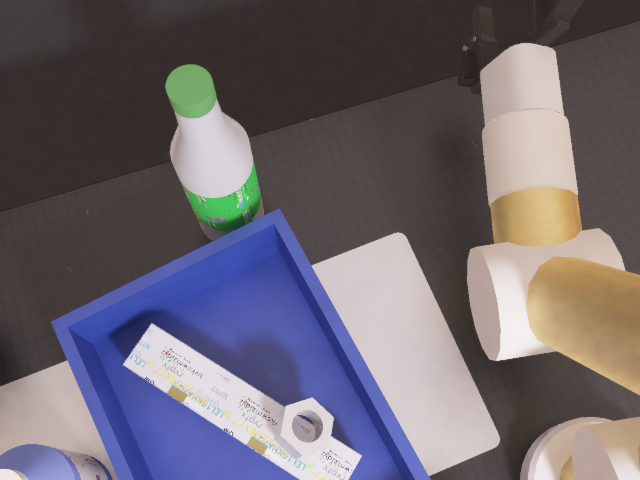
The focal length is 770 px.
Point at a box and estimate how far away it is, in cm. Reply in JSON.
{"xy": [233, 405], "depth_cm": 61.0}
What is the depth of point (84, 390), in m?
0.583
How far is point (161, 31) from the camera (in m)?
1.055
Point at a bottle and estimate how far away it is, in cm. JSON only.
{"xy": [211, 155], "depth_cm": 54.5}
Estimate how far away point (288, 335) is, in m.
0.669
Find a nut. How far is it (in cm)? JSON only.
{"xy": [288, 435], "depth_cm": 57.5}
